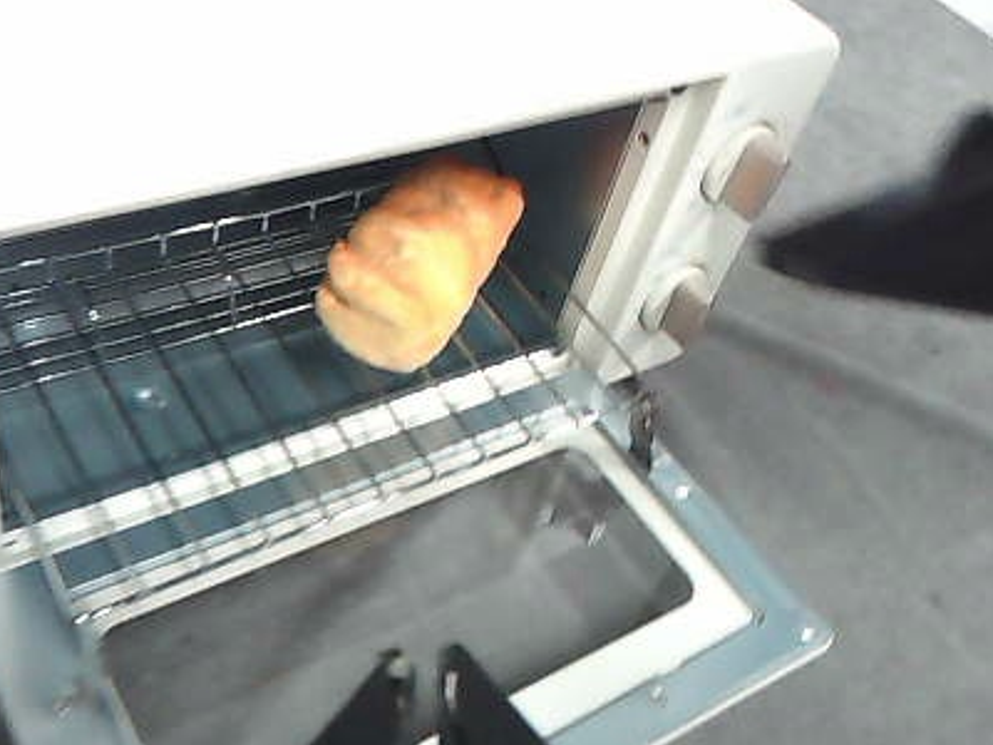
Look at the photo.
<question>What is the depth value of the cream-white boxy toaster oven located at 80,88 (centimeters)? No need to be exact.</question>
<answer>I'd say 32 centimeters.</answer>
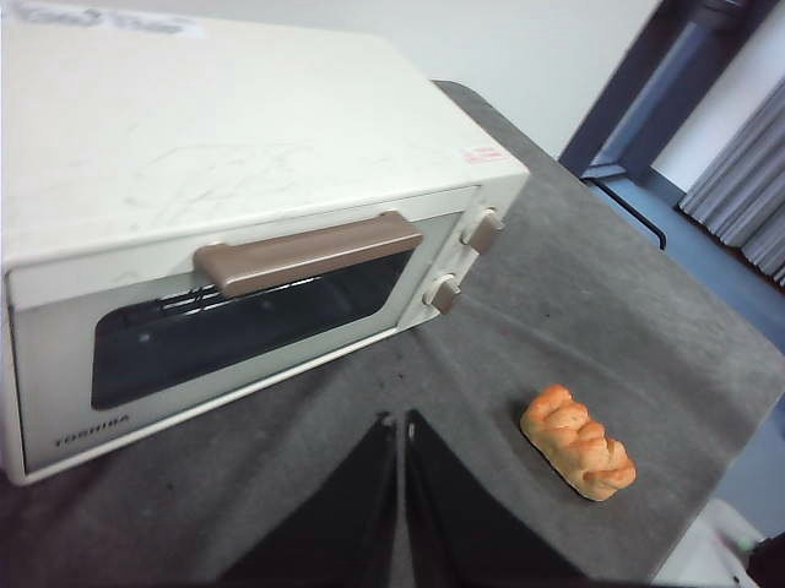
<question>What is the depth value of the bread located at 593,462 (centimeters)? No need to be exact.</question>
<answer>I'd say 47 centimeters.</answer>
